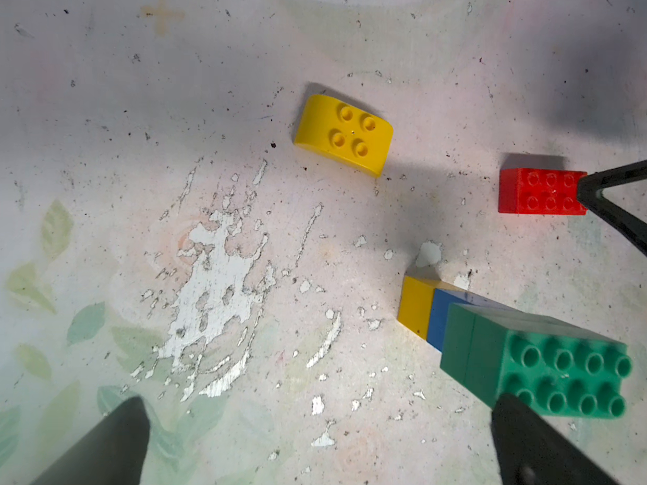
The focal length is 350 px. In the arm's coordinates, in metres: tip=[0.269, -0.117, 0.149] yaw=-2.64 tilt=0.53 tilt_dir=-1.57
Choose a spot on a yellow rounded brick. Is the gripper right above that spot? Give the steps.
Yellow rounded brick: at (344, 134)
Going straight down, the gripper lands at: (263, 282)
Gap right in the picture ~ 0.048 m
Gap up in the picture ~ 0.088 m
Picture right, in the arm's axes = (cos(yaw), sin(yaw)) = (cos(-2.64), sin(-2.64)) = (-0.877, -0.481)
Picture up, in the arm's axes = (-sin(yaw), cos(yaw)) = (0.481, -0.877)
Move = gap right * picture right + gap up * picture up = 0.048 * (-0.877, -0.481) + 0.088 * (0.481, -0.877) = (0.000, -0.100) m
Goal = tip + move = (0.269, -0.117) + (0.000, -0.100) = (0.269, -0.217) m
Length of the move = sqrt(0.000**2 + (-0.100)**2) = 0.100 m
Lined up (within 0.02 m)? 0.100 >= 0.02, so no
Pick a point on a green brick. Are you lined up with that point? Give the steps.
Green brick: at (534, 360)
Going straight down, the gripper lands at: (263, 282)
Gap right in the picture ~ 0.092 m
Gap up in the picture ~ -0.008 m
Picture right, in the arm's axes = (cos(yaw), sin(yaw)) = (cos(-2.64), sin(-2.64)) = (-0.877, -0.481)
Picture up, in the arm's axes = (-sin(yaw), cos(yaw)) = (0.481, -0.877)
Move = gap right * picture right + gap up * picture up = 0.092 * (-0.877, -0.481) + (-0.008) * (0.481, -0.877) = (-0.085, -0.037) m
Goal = tip + move = (0.269, -0.117) + (-0.085, -0.037) = (0.184, -0.154) m
Length of the move = sqrt((-0.085)**2 + (-0.037)**2) = 0.093 m
Lined up (within 0.02 m)? 0.093 >= 0.02, so no
